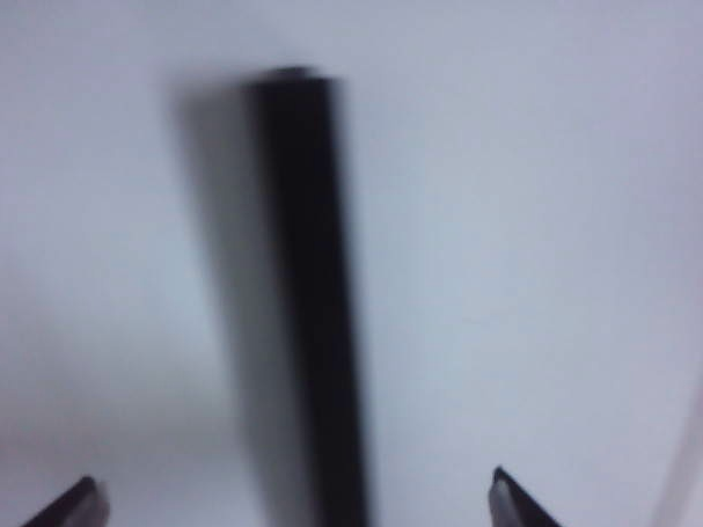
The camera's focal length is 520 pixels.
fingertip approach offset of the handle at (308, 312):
22 mm.
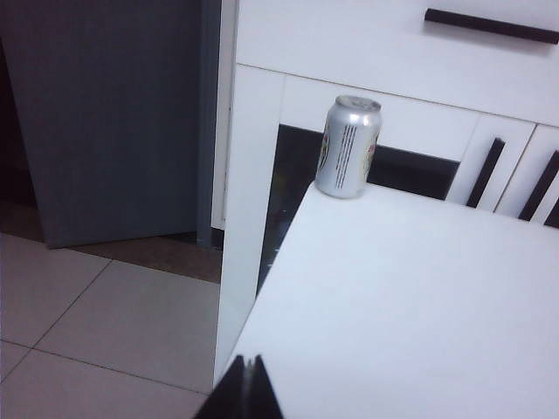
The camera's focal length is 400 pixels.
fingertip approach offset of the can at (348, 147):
373 mm.
